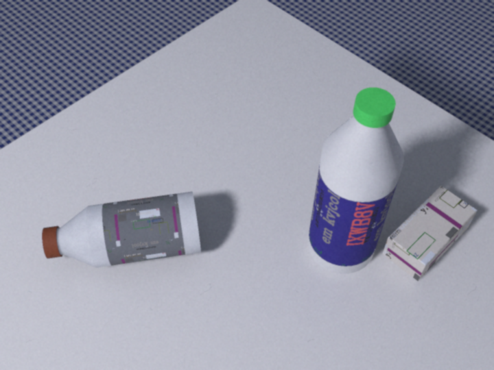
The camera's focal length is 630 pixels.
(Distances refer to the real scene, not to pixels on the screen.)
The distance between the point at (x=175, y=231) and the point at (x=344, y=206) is 0.160m.
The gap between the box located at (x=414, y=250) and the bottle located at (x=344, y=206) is 0.008m.
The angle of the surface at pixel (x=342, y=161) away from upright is 27 degrees.
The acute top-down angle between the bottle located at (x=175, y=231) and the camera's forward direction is 80 degrees.
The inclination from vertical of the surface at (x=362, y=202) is 1 degree.
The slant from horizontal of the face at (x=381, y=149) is 63 degrees.
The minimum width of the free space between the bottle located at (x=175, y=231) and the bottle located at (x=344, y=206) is 0.107m.
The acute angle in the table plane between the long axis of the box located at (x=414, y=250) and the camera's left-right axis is 45 degrees.
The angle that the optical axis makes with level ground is 54 degrees.
